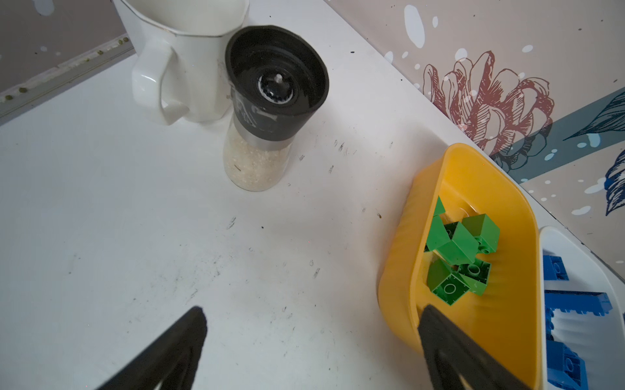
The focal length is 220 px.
What distance is the spot at (73, 174) from the camera at?
Options: 42.3 centimeters | 18.2 centimeters | 27.7 centimeters
Answer: 18.2 centimeters
depth of the spot at (410, 50)
Options: 40.1 centimeters | 74.1 centimeters
Answer: 40.1 centimeters
Kindly provide the distance between the spot at (458, 291) and the white ceramic mug located at (182, 64).
Options: 48.2 centimeters | 34.3 centimeters
Answer: 34.3 centimeters
Estimate the camera's range to the white ceramic mug located at (182, 64).
Options: 8.6 centimeters | 15.2 centimeters
Answer: 15.2 centimeters
